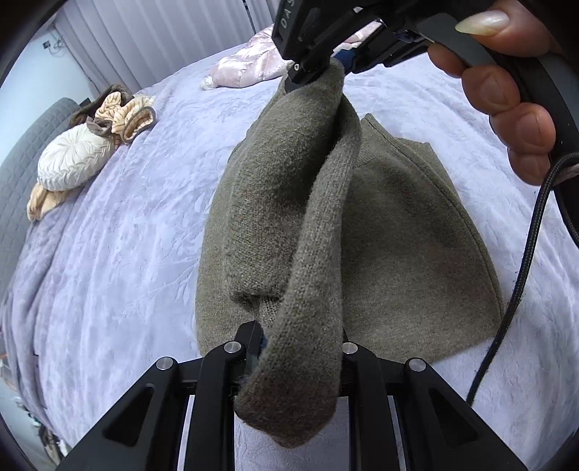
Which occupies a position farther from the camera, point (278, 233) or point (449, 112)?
point (449, 112)

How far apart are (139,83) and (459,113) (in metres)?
2.060

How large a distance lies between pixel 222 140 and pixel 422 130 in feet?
1.096

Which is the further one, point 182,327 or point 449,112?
point 449,112

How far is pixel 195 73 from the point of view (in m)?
0.745

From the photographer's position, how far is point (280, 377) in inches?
2.38

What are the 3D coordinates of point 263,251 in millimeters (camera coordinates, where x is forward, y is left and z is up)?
(95, 12, -2)

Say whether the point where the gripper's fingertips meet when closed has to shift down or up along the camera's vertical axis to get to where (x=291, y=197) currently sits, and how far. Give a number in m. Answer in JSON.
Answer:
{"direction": "up", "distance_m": 0.058}

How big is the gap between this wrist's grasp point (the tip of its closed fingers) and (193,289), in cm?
15.0

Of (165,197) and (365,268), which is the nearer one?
(365,268)

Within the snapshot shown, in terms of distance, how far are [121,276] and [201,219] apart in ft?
0.552

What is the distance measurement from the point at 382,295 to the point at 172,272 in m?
0.239

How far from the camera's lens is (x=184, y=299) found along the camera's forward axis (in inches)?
9.01

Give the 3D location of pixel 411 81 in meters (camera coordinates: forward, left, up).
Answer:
(0.326, -0.254, 0.354)

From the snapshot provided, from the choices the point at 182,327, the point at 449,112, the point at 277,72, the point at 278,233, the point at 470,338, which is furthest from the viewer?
the point at 277,72

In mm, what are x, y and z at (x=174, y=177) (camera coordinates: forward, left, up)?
(339, 205, 123)

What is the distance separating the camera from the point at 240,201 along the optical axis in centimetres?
9.9

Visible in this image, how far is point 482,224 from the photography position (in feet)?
0.598

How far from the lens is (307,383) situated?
0.204ft

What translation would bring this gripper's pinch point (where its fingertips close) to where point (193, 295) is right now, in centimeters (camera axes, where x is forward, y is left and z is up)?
(9.8, 10.9, -1.8)

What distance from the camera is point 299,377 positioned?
0.062m

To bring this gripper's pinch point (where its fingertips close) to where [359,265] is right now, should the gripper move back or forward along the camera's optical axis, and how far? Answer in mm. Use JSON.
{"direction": "forward", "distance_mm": 44}

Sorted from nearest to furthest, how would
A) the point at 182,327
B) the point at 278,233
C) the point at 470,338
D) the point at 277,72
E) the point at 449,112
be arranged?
1. the point at 278,233
2. the point at 470,338
3. the point at 182,327
4. the point at 449,112
5. the point at 277,72

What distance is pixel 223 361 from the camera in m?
0.069

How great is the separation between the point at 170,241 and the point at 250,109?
298 mm

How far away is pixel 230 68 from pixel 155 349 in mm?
705

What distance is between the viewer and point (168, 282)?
0.247 metres
